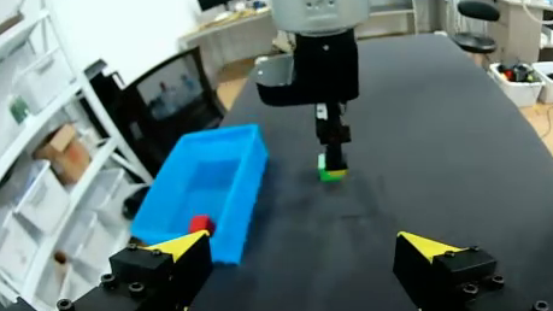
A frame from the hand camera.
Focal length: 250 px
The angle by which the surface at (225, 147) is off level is 87°.
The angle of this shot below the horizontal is 39°.
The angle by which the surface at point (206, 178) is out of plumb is 88°.
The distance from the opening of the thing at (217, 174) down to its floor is 68 millimeters.
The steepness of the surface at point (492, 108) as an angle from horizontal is 0°.
